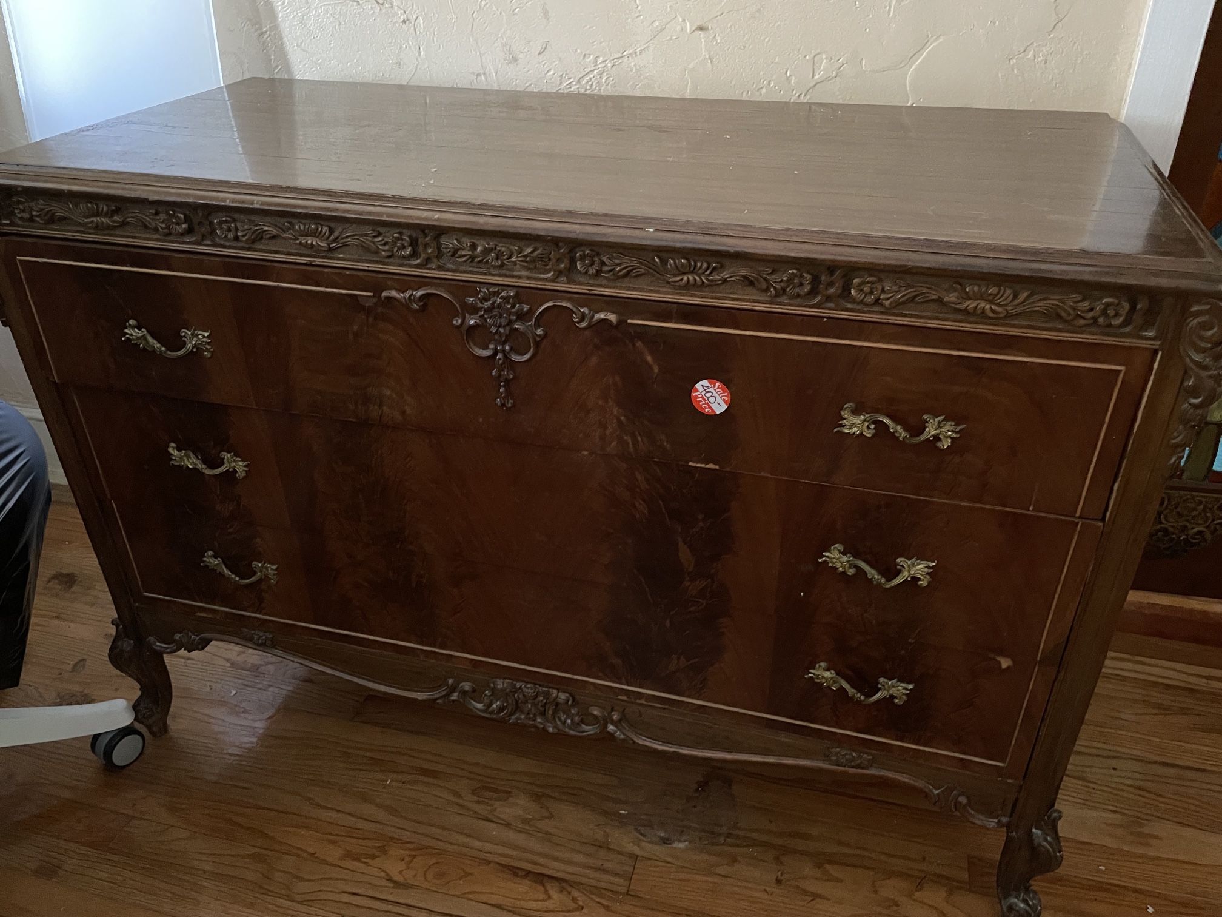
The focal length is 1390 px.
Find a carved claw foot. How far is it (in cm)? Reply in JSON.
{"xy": [143, 676], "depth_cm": 167.0}
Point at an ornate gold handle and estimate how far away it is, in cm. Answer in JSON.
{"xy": [899, 432], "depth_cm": 120.3}
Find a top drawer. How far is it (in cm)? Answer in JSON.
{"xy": [604, 369], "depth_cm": 125.9}
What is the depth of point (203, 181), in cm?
128.4
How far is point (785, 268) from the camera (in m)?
1.17
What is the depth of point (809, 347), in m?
1.20
